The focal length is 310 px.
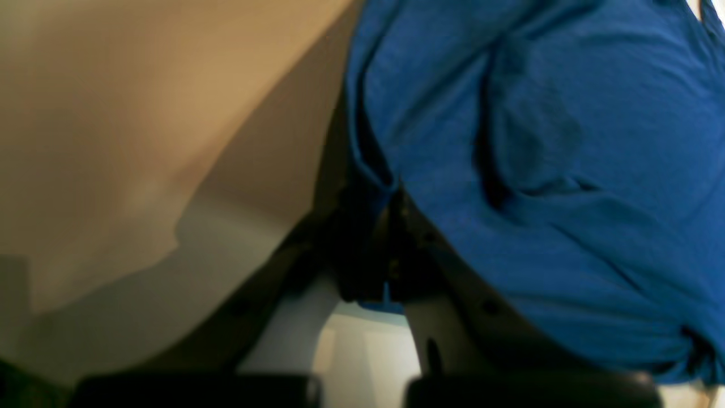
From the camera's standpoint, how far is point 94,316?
12.2 cm

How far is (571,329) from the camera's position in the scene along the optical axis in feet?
0.586

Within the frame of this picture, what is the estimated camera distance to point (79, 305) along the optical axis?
0.393ft

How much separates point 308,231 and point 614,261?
0.649ft

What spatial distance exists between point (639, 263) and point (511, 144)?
0.383 feet

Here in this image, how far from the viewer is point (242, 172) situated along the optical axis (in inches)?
5.69

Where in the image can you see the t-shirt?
(538, 170)

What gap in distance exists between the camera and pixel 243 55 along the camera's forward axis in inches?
5.80

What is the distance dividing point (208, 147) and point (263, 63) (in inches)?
1.94

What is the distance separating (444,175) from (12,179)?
182mm

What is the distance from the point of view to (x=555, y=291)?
0.579 ft

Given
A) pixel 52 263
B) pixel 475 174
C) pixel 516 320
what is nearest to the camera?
pixel 516 320

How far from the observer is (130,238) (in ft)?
0.418

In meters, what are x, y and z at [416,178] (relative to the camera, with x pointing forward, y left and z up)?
(0.155, -0.024, 0.014)

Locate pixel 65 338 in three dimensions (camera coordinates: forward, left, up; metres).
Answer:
(0.118, 0.118, -0.051)

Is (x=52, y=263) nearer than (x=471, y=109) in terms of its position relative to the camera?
Yes

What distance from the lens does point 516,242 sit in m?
0.171
